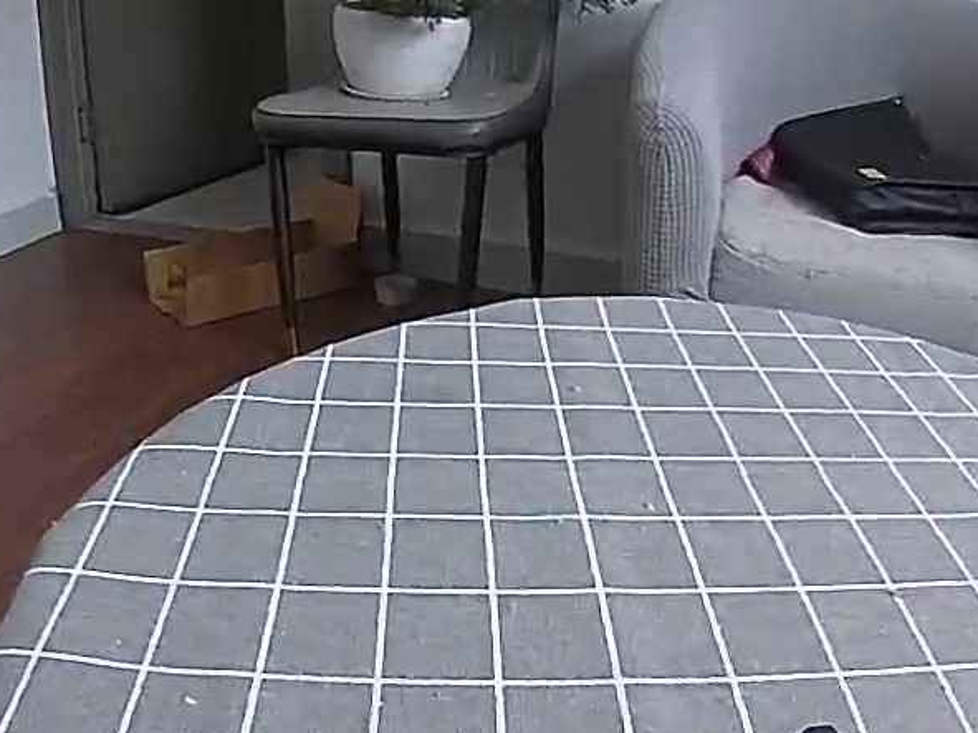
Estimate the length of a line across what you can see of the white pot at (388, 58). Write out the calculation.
Physical span ≈ 20.0 cm
Opposite edges: (336, 49), (462, 62)
Span in the image = √((462 − 336)² + (62 − 49)²) = 127 px
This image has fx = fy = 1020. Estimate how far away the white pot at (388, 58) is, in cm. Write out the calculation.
Distance from the camera = focal length × physical span ÷ span in the image = 1020 × 20.0 ÷ 127 = 160.6 cm
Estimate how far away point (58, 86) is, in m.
2.384
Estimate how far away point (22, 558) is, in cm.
123.7
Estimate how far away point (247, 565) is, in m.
0.317
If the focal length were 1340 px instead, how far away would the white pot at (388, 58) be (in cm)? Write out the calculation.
Distance from the camera = focal length × physical span ÷ span in the image = 1340 × 20.0 ÷ 127 = 211.0 cm
